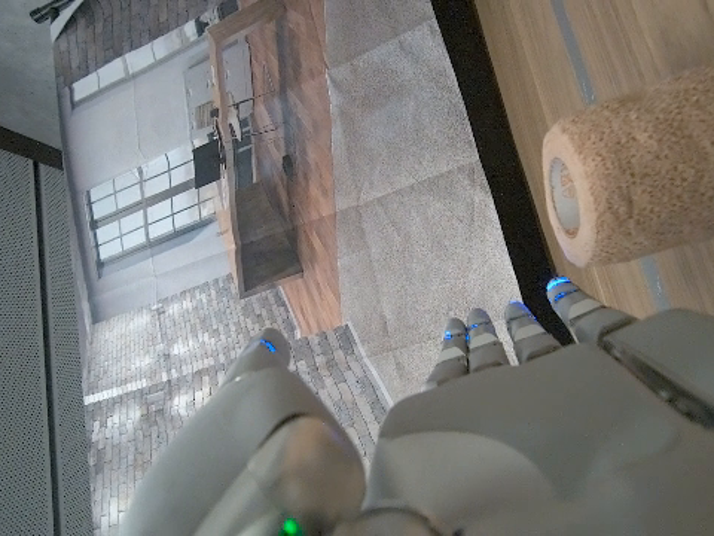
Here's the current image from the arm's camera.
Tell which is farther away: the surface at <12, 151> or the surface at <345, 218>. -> surface at <12, 151>
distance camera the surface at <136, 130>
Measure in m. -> 0.736
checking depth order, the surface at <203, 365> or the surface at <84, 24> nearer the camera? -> surface at <203, 365>
